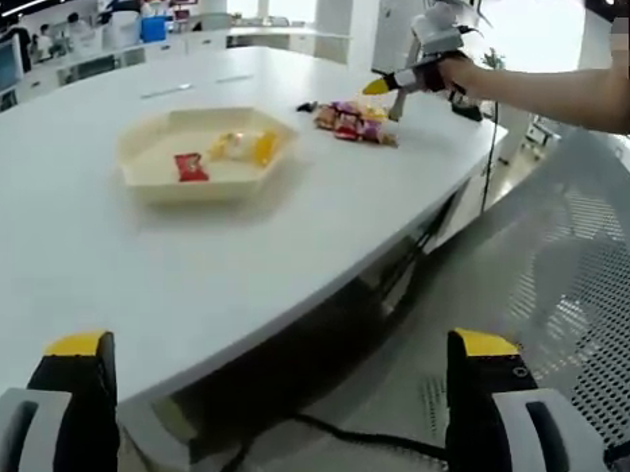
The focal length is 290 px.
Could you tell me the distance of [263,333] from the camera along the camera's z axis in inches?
6.89

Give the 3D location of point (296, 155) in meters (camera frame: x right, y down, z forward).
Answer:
(-0.022, -0.098, 0.338)

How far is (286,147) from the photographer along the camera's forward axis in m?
0.305

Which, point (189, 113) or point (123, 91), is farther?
point (123, 91)

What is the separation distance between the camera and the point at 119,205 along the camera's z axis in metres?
0.232

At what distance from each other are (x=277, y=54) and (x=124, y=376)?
1.173 m

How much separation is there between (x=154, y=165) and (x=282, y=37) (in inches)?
123.11

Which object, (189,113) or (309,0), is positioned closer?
(189,113)

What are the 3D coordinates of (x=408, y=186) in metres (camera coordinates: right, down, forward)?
(0.110, -0.055, 0.317)

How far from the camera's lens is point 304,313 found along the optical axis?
0.199m

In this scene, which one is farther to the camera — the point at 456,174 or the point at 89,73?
the point at 89,73

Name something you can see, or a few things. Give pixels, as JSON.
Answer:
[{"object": "mesh chair", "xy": [592, 277]}, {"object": "black cable", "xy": [350, 436]}]

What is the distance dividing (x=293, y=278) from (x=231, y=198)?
0.095 m

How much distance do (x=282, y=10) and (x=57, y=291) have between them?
240.67 inches

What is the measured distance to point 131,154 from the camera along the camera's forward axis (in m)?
0.275

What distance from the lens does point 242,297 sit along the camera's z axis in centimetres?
18.5

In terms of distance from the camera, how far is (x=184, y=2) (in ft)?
11.257

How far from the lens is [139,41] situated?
169.9cm
